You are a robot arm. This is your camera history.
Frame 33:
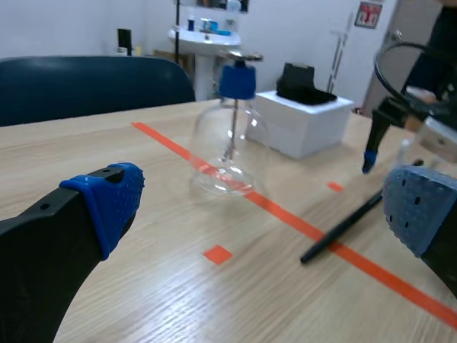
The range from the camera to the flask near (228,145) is 32.1 cm.
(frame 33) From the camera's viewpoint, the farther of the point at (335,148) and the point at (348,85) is the point at (348,85).
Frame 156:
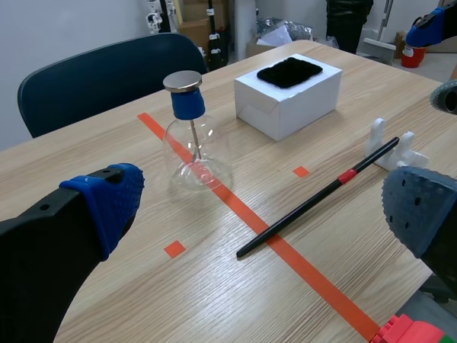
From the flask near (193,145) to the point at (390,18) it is 246.3 cm.
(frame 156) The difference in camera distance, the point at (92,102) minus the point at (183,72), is 30.4 cm.
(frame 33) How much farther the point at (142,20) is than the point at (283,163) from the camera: 170.2 cm.
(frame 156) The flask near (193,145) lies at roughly 38.6 cm from the camera.
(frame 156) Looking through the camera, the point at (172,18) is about 194.1 cm away.
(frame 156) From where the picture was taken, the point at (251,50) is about 234.0 cm away.
